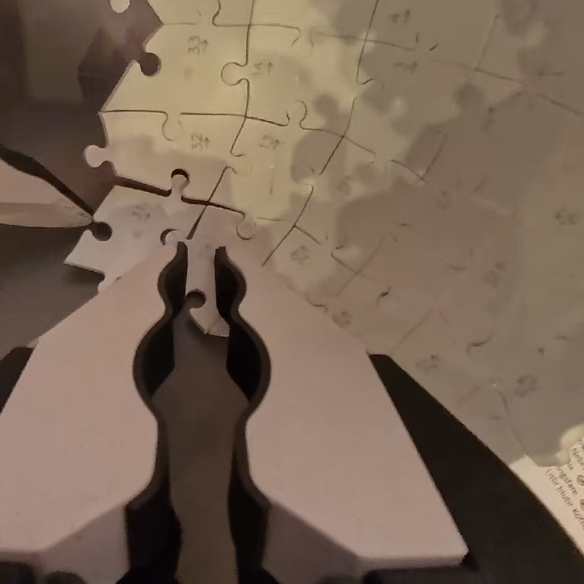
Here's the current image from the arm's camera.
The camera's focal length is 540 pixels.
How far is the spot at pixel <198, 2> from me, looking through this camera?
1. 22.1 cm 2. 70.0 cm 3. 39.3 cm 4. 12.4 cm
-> 4
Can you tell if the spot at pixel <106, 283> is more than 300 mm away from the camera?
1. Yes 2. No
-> 2
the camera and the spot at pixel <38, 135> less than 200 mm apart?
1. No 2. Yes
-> 2
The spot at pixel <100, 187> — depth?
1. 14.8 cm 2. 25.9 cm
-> 1
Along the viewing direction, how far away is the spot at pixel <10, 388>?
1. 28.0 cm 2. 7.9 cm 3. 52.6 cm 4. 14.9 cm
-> 2
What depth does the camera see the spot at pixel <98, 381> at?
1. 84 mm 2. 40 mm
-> 1
